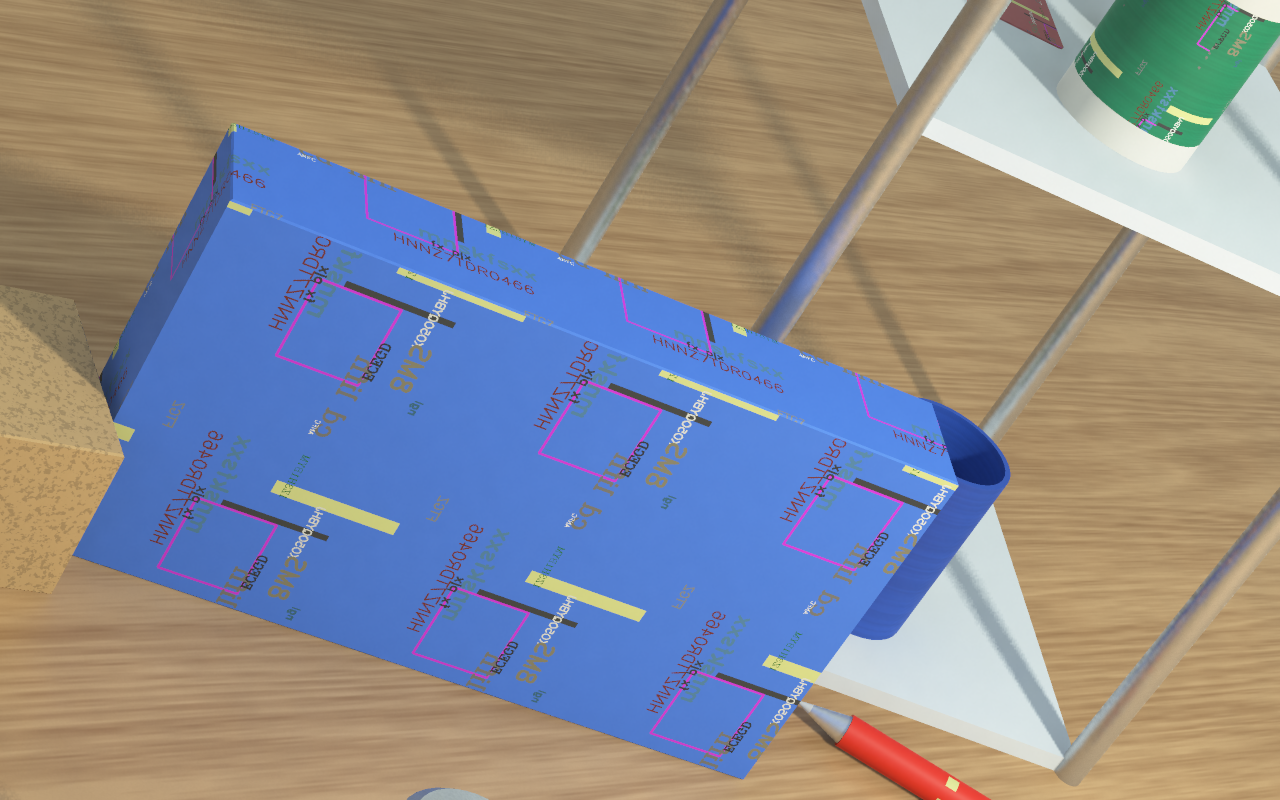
the box at (x=499, y=461) observed depth: 1.14 m
relative depth point (x=1174, y=554) wrt point (x=833, y=650): 0.44 m
point (x=485, y=176) to point (x=220, y=763) depth separation: 0.50 m
range to point (x=859, y=645): 1.38 m
point (x=1155, y=211) distance to camera: 1.22 m
